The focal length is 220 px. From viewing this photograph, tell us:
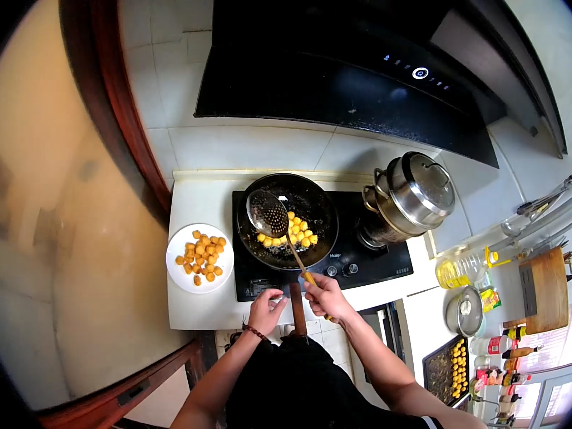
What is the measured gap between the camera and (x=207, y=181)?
32.66 inches

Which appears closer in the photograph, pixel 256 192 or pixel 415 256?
pixel 256 192

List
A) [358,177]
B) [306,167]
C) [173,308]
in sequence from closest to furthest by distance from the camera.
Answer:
[173,308] < [306,167] < [358,177]

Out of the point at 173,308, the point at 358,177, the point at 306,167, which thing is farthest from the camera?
the point at 358,177

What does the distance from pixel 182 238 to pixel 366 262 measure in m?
0.74

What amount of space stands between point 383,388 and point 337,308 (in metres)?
0.23

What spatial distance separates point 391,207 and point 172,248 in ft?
2.53

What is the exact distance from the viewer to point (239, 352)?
1.323ft

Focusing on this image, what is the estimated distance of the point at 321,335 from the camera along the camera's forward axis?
1382mm

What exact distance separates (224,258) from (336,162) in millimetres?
611

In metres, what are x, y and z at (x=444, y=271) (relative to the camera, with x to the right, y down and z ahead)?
(0.765, 0.286, 0.839)

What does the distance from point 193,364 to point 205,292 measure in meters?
0.94

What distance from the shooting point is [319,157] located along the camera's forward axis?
0.86 m

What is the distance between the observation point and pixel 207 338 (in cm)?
122.4

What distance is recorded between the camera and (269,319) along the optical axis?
478mm

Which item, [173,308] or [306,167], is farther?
[306,167]

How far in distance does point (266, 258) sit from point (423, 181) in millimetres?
536

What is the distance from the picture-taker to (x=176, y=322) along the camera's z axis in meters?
0.62

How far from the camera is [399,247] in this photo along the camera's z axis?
892 mm

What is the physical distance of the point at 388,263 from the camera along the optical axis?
0.86 metres

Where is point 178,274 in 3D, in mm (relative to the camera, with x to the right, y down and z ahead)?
(-378, 210, 683)

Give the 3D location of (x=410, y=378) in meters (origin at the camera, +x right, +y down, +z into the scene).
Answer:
(0.249, 0.346, 0.304)
